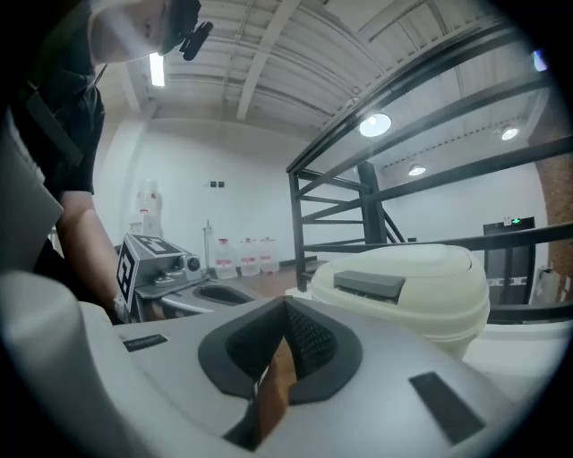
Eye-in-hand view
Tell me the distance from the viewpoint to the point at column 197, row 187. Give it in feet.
about 7 feet

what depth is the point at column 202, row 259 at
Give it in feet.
about 6 feet

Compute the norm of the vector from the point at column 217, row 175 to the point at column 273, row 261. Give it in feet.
about 6 feet

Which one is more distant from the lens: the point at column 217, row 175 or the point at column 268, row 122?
the point at column 268, row 122

